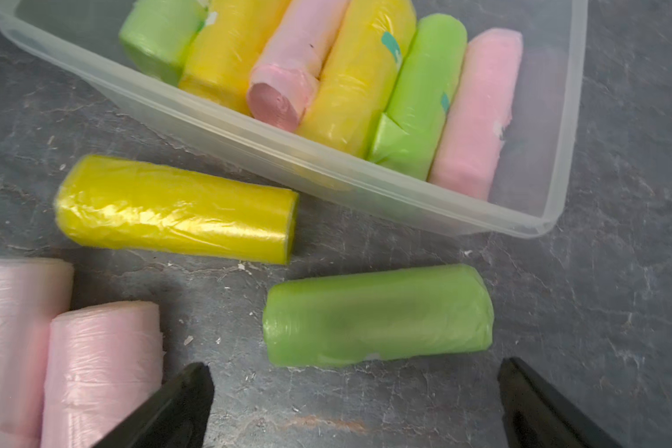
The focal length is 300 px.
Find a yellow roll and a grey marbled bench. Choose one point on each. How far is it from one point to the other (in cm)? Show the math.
Yellow roll: at (173, 211), depth ≈ 17.3 cm
Grey marbled bench: at (670, 281), depth ≈ 26.8 cm
Difference across the image ≈ 39.5 cm
Depth difference = 26.8 − 17.3 = 9.5 cm
Straight-line distance = √(difference across the image² + depth difference²) = √(39.5² + 9.5²) = 40.6 cm
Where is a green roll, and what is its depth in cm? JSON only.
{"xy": [378, 315], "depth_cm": 18.1}
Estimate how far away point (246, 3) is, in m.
0.21
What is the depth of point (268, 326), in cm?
16.9
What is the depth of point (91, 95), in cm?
22.8
